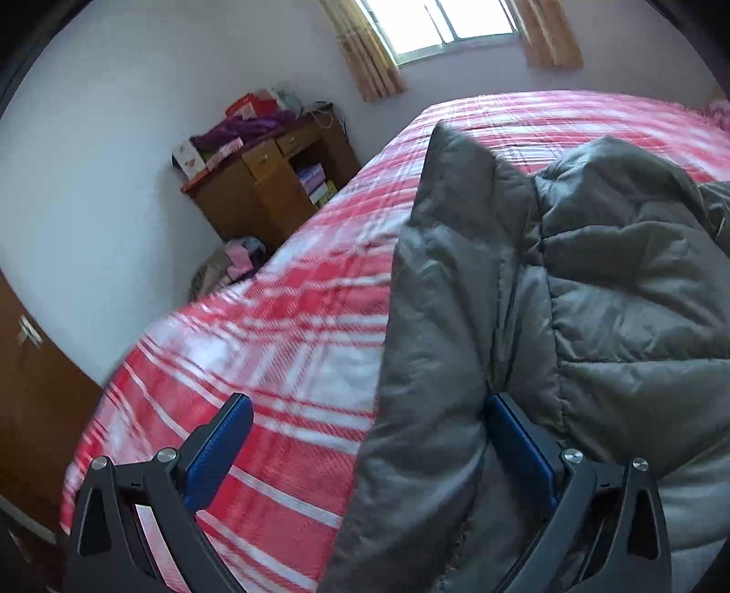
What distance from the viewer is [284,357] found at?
0.195 m

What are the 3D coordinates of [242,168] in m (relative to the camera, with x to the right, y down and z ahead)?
(-0.620, -0.727, 1.164)

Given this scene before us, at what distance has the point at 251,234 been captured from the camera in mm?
1518

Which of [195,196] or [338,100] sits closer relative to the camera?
[195,196]

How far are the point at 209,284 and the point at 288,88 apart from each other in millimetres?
1695

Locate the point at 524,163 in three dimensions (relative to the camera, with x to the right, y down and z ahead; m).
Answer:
(0.190, -0.184, 0.268)

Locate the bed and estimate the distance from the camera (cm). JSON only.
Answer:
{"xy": [283, 356], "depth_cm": 19.5}

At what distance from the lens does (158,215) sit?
122.5cm

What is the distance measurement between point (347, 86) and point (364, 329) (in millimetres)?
2207

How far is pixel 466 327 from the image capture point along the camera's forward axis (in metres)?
0.104

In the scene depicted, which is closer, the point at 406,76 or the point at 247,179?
the point at 247,179

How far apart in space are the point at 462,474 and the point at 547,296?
0.078m

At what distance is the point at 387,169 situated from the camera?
41.7 centimetres

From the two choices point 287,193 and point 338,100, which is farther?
point 338,100

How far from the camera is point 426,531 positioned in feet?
0.219

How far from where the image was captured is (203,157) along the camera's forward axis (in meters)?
1.238

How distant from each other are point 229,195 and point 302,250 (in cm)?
134.1

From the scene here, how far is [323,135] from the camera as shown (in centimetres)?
165.9
